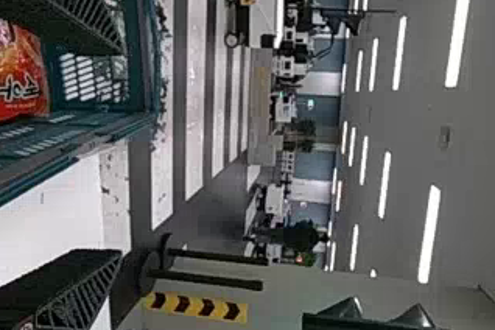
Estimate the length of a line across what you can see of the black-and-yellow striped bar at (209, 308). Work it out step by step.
Real size ≈ 79.4 cm
Opposite edges: (143, 299), (247, 314)
Size in pixels = sqrt((247 - 143)^2 + (314 - 299)^2) = 105 px
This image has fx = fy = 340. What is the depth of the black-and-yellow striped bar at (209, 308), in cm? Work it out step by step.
Depth = focal length * real size / size in pixels = 340 * 79.4 / 105 = 257.1 cm
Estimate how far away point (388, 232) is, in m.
5.793
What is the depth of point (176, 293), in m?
2.577
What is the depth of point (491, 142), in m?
2.878
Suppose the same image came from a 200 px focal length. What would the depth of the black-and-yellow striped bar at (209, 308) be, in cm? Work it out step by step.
Depth = focal length * real size / size in pixels = 200 * 79.4 / 105 = 151.2 cm
